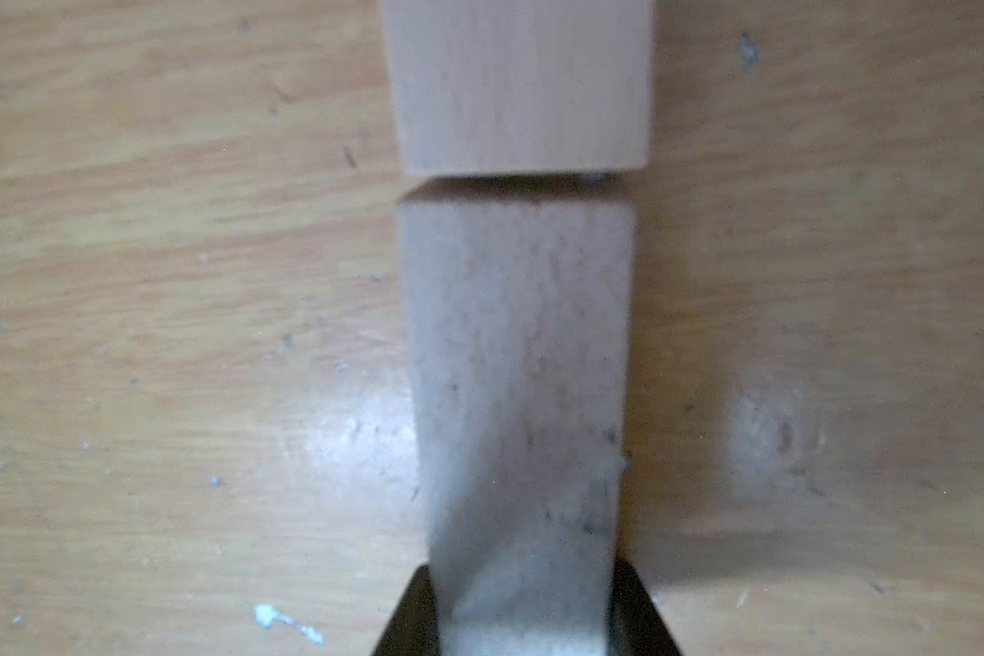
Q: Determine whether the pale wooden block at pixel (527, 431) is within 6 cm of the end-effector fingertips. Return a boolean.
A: true
